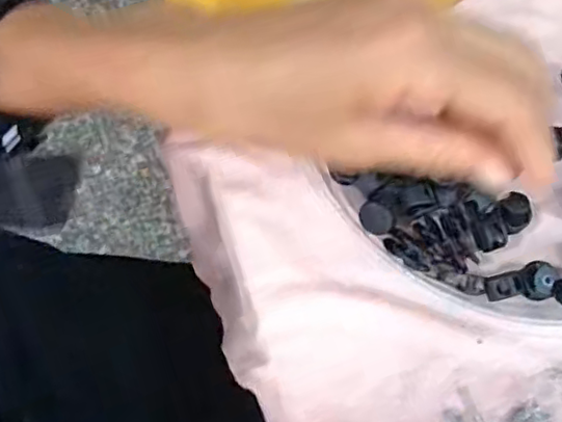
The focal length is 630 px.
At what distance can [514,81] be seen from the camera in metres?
0.196

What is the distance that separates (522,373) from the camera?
281 millimetres

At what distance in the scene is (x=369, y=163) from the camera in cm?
22.0

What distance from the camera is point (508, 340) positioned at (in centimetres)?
28.3

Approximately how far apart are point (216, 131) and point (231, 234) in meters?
0.097

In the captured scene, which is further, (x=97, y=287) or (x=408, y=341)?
(x=97, y=287)

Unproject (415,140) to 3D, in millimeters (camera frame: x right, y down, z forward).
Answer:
(45, -24, 208)

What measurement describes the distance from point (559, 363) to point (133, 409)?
0.246 m

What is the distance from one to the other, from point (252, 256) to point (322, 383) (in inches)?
2.58

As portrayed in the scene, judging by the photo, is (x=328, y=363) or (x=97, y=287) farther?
(x=97, y=287)

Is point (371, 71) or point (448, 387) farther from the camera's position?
point (448, 387)

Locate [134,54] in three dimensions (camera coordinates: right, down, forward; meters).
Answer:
(-0.048, -0.052, 0.213)

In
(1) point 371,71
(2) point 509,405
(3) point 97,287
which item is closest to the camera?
(1) point 371,71

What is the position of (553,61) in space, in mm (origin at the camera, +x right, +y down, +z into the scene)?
(144, -78, 317)

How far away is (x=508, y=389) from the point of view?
279 mm

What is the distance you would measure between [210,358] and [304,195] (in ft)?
0.508

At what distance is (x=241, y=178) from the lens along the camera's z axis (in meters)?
0.311

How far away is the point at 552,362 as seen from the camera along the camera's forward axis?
28.1 centimetres

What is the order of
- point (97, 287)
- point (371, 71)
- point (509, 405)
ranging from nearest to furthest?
1. point (371, 71)
2. point (509, 405)
3. point (97, 287)

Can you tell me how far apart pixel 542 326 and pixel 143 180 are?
26.53 inches

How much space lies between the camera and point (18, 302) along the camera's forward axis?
41.5 cm

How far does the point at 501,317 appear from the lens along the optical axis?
285mm

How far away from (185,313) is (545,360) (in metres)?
0.230
